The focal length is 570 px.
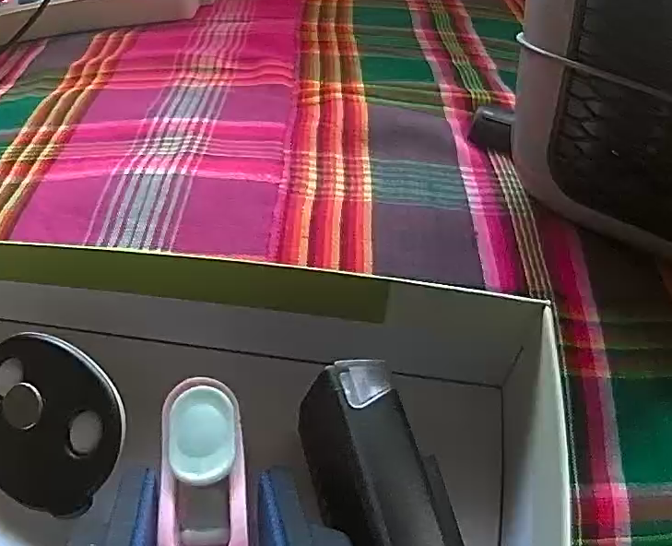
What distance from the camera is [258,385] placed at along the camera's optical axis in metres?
0.14

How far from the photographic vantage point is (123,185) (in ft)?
0.66

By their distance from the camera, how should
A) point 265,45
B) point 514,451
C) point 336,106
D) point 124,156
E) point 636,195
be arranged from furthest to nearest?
point 265,45, point 336,106, point 124,156, point 636,195, point 514,451

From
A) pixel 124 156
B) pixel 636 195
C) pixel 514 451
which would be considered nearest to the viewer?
pixel 514 451

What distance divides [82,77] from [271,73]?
0.10 m

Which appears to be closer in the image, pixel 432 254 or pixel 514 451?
pixel 514 451

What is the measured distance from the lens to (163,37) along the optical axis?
0.30 m

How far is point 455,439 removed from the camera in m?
0.14

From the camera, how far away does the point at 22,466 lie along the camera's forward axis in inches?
4.42

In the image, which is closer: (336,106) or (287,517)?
(287,517)

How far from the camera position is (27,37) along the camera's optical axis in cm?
31.8

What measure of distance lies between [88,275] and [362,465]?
8.4cm

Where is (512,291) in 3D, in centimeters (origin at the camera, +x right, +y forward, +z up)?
(5.7, 17.7, -0.5)

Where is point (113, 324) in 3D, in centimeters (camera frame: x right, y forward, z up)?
(-6.1, 14.7, -1.4)

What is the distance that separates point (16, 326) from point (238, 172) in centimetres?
9.9

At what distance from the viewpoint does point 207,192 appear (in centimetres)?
20.1

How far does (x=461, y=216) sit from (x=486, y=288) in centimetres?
3.3

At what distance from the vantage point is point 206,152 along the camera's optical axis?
0.22m

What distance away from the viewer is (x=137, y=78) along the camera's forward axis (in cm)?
26.7

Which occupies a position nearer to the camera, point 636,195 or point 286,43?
point 636,195

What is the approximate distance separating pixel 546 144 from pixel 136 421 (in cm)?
15.3

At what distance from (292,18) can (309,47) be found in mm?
46

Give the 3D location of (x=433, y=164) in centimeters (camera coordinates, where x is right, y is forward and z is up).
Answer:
(4.0, 22.1, 4.3)
